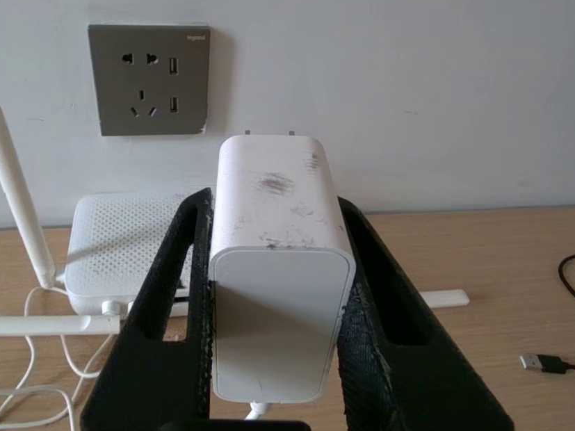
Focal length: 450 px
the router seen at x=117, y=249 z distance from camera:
34.8 centimetres
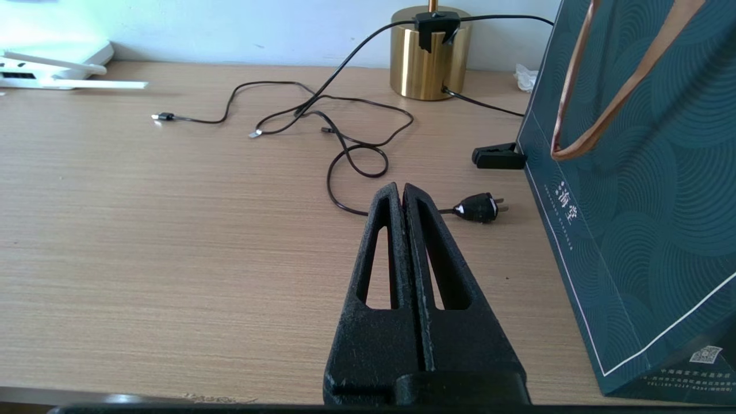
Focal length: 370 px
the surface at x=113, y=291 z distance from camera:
32.6 centimetres
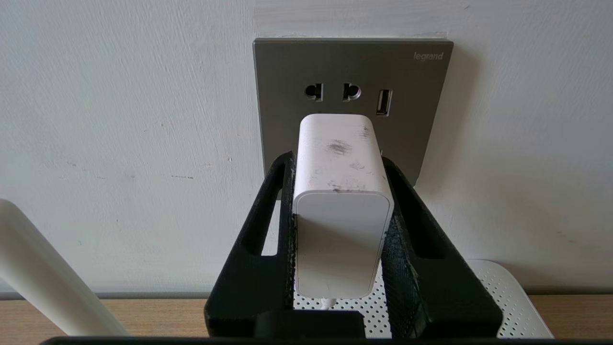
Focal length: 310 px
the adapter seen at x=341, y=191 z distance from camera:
8.9 centimetres
